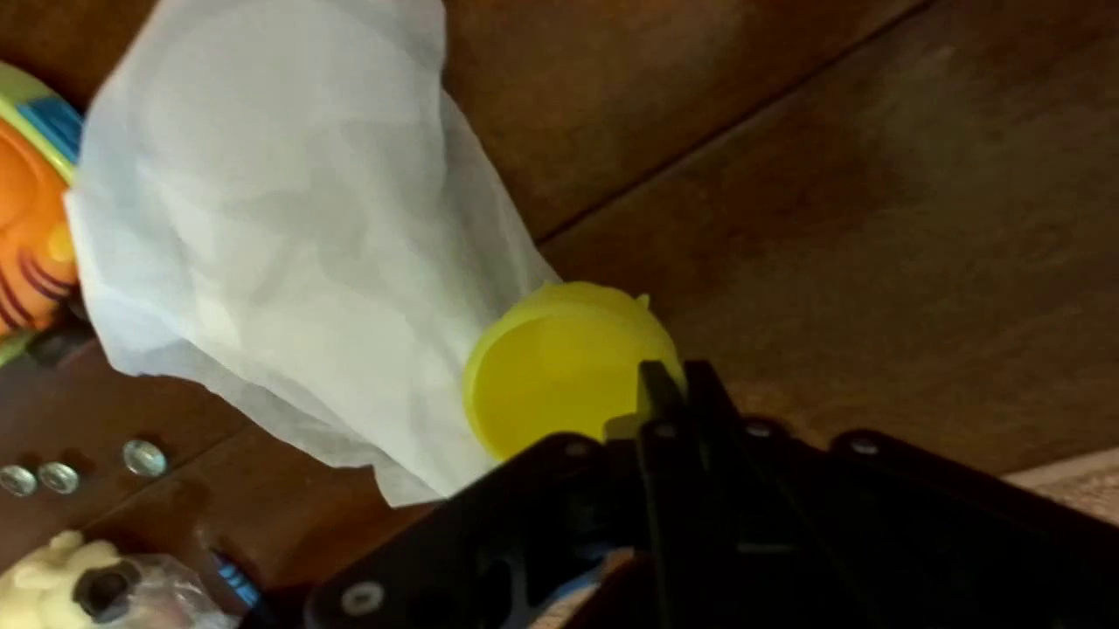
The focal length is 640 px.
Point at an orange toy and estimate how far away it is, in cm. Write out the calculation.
Pixel: (31, 228)
Edges: (41, 82), (41, 329)
Size in pixels = 329 - 82 = 247 px
Physical size: about 8.0 cm
Depth = focal length * physical size / size in pixels = 640 * 8.0 / 247 = 20.7 cm
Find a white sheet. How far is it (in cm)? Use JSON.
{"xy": [307, 235], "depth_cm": 16.6}
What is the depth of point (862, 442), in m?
0.121
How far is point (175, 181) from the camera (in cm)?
16.4
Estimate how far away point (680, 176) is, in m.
0.182
